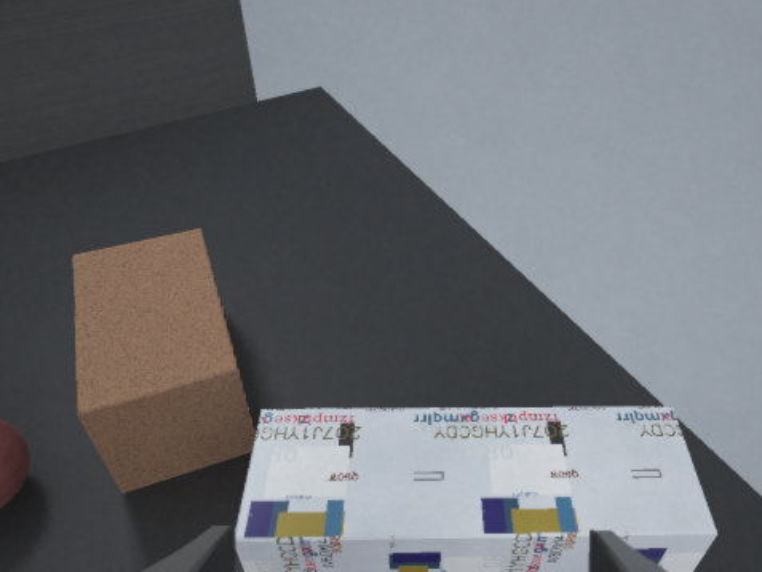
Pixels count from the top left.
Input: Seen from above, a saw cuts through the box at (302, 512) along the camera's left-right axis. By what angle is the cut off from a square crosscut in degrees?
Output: About 86 deg.
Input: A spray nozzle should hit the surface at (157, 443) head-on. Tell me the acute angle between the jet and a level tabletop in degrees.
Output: About 0 deg.
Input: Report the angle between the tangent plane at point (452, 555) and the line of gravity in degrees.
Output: About 0 deg.
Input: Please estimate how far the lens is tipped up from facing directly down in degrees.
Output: About 47 deg.
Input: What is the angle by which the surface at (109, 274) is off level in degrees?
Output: About 0 deg.
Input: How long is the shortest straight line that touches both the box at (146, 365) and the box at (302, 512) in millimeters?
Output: About 40 mm.
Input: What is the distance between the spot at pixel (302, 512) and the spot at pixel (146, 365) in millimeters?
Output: About 109 mm.
